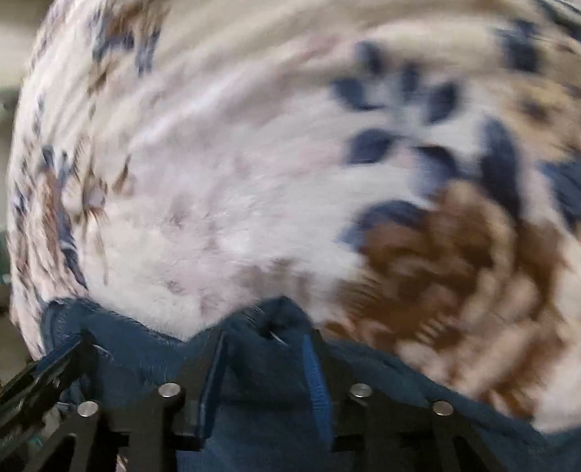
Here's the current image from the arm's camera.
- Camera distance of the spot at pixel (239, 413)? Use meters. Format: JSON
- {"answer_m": 0.117}
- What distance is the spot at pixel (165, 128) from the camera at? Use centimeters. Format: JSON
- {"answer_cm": 17.1}
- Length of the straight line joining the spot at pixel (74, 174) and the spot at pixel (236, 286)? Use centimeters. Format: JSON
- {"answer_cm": 23.0}
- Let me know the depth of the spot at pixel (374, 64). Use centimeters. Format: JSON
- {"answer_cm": 12.3}
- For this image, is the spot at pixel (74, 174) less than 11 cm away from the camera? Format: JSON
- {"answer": false}
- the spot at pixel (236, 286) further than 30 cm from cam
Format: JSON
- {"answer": false}
